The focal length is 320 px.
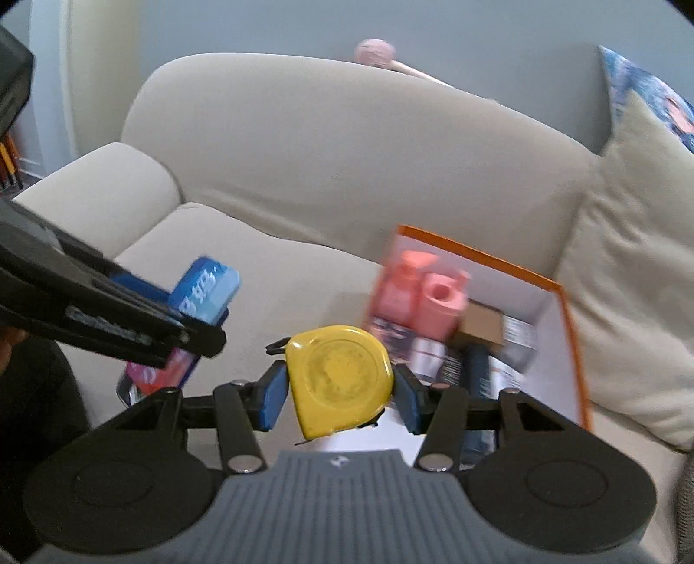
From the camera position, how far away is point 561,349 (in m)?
0.27

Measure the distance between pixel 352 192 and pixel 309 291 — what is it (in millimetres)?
170

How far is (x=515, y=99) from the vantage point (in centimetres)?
47.7

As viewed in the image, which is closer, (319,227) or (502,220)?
(502,220)

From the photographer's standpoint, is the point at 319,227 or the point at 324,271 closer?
the point at 324,271

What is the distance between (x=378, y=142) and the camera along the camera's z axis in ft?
1.43

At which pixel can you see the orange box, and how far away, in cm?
[573, 347], 25.1 cm

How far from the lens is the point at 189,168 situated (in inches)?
21.69

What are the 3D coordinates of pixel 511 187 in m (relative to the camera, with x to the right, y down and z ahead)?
(0.226, -0.147, 0.401)

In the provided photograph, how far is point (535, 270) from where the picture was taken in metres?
0.42

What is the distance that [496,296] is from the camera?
0.36 meters

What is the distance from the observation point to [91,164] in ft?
1.41

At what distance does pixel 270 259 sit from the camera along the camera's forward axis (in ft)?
1.44

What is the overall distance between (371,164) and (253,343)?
29.7cm

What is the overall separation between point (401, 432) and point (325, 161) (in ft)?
1.27

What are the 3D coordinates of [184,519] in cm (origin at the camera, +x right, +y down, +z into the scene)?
(-2.6, 3.6, 3.7)

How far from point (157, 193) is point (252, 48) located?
0.42 metres

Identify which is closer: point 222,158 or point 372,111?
point 372,111

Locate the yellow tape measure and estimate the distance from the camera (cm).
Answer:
[341,380], 12.5 cm
